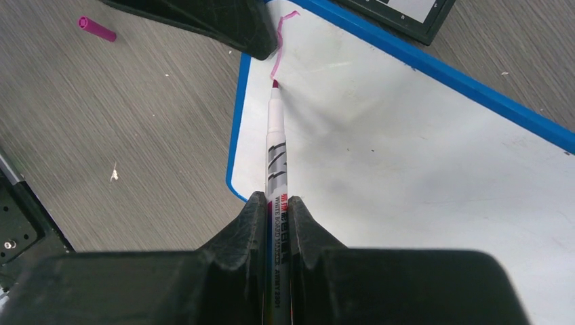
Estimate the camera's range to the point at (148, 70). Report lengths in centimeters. It's 31.4 cm away.
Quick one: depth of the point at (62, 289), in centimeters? The point at (62, 289) sits about 3.2 cm away.
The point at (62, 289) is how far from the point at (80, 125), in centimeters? Approximately 36.7 cm.
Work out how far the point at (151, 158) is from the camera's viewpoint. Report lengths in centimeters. The point at (151, 158) sits about 32.4 cm away.
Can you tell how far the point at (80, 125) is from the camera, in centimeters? Around 32.9 cm.
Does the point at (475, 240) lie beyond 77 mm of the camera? yes
